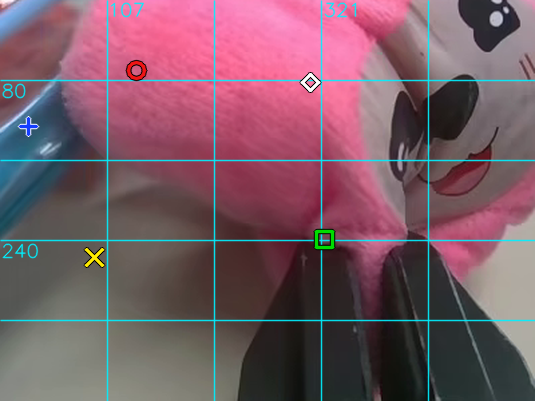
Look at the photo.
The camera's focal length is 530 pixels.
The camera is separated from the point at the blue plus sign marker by eight centimetres.
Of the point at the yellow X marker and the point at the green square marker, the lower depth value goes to the point at the green square marker.
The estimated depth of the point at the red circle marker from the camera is seven centimetres.
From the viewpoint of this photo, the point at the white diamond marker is eight centimetres away.
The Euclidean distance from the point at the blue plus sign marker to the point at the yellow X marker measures three centimetres.
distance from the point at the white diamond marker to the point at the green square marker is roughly two centimetres
